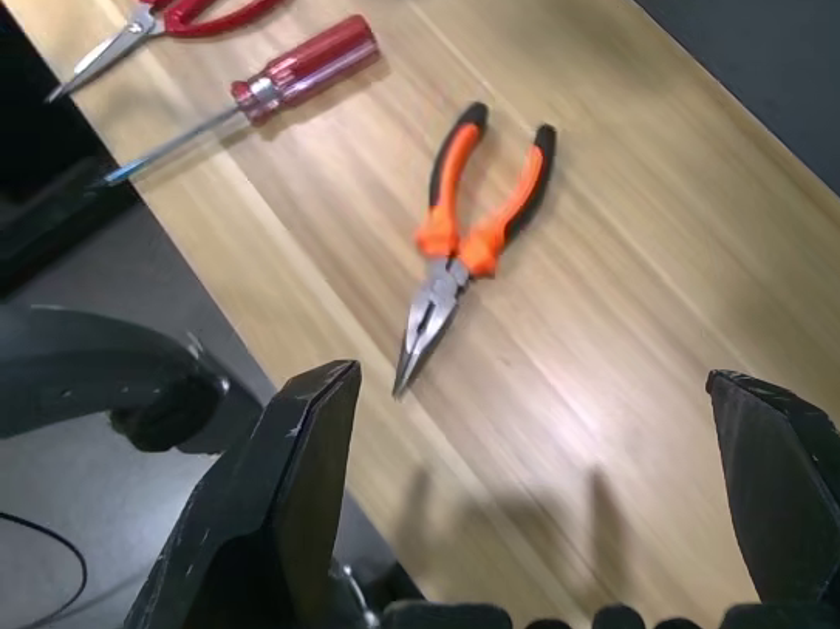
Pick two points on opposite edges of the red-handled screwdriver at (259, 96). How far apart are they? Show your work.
Real size ≈ 17.3 cm
Endpoints: (103, 184), (371, 34)
Size in pixels = √((371 - 103)² + (184 - 34)²) = 307 px
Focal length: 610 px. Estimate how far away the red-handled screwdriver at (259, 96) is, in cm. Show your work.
Depth = focal length · real size / size in pixels = 610 · 17.3 / 307 = 34.4 cm
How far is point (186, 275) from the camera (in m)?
1.010
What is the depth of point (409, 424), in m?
0.303
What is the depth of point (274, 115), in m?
0.350
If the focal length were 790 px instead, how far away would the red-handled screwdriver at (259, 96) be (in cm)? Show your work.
Depth = focal length · real size / size in pixels = 790 · 17.3 / 307 = 44.5 cm
